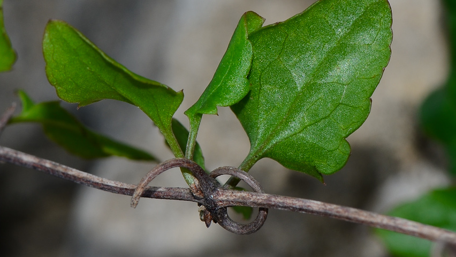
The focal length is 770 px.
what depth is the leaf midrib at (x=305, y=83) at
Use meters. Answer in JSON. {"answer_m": 0.107}
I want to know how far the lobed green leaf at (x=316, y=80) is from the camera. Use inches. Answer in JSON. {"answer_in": 4.2}
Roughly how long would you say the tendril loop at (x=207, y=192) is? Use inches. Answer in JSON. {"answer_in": 0.7}
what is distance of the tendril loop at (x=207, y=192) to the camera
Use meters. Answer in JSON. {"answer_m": 0.103}
